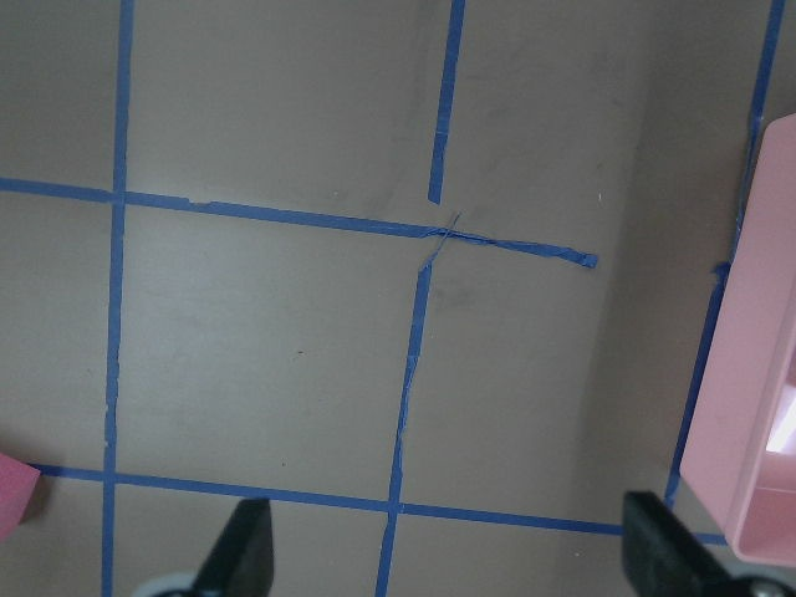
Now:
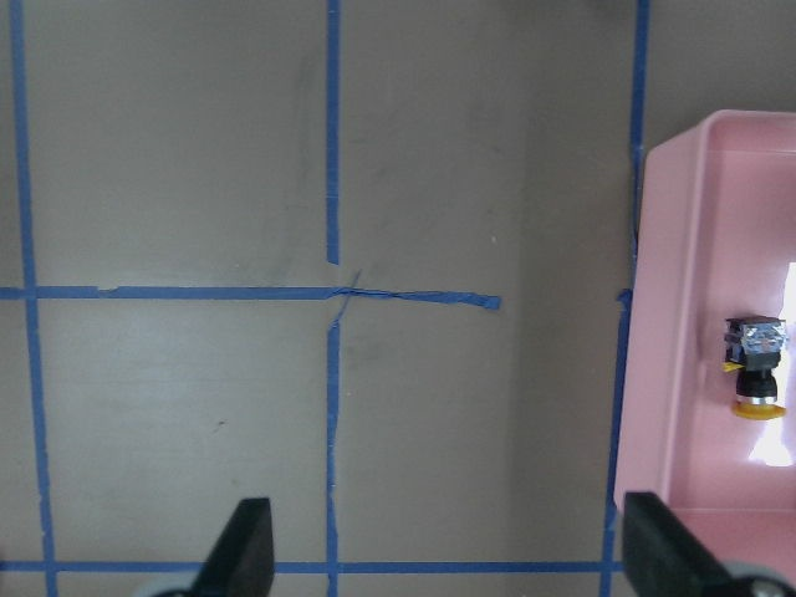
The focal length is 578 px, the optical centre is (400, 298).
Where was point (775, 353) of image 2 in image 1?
out of view
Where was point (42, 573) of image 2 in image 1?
[101, 483]
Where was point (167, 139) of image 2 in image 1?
[279, 53]
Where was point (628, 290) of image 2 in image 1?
[727, 263]
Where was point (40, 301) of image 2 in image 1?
[128, 207]
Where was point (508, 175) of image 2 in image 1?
[623, 131]
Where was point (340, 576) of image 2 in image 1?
[399, 516]
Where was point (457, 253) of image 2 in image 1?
[560, 205]
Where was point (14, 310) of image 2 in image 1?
[100, 213]
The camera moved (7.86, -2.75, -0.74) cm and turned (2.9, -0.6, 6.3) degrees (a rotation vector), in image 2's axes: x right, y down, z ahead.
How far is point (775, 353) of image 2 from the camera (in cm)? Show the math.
In image 1: out of view, so can't triangulate
Depth ≈ 44.8 cm
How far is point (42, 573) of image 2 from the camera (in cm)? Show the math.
In image 1: (101, 483)
Lens distortion: small
Without the rotation = (101, 483) rotated by (-2.9, 0.6, -6.3) degrees = (127, 547)
Parallax in x = 127 − 42 = 85 px
Pixels from centre = 127 − 400 = -273 px
Depth = (focal length × move right − pixels from centre × move ahead) / parallax = (578 × 7.86 − (-273) × (-0.74)) / 85 = (4543.08 − 202.02) / 85 = 4341.06 / 85 = 51.1 cm
